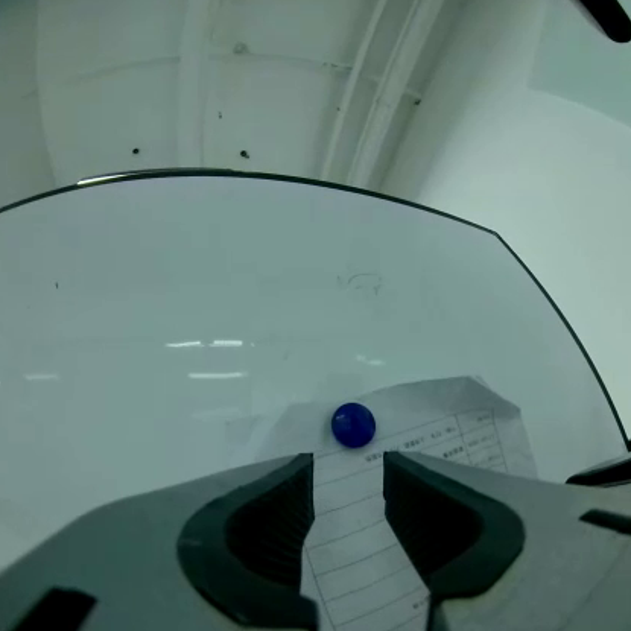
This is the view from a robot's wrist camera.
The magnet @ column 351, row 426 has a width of 2.8 cm.
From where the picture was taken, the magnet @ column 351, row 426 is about 13.9 cm away.
